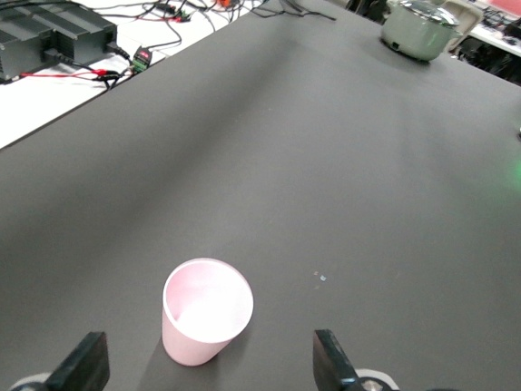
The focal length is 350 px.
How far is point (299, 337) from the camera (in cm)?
38.5
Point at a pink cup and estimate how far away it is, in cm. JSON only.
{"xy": [208, 299], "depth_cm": 34.4}
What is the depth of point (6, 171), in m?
0.42
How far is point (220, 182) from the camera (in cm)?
52.1
